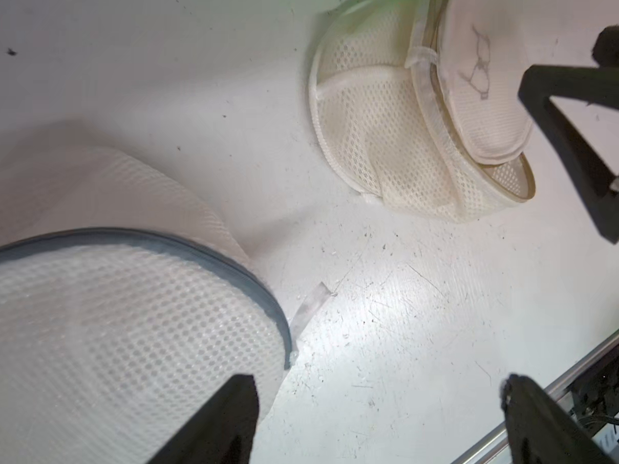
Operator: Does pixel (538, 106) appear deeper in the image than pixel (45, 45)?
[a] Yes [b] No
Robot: [b]
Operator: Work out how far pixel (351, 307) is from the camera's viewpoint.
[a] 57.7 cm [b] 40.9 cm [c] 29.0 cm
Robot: [c]
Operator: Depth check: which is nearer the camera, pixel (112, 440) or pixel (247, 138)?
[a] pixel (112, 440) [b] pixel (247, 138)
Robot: [a]
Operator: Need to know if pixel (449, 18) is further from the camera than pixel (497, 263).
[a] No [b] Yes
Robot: [a]
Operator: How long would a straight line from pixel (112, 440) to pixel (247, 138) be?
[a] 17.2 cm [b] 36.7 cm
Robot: [a]
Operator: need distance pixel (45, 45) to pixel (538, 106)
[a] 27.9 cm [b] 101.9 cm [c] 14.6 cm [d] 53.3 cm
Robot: [a]
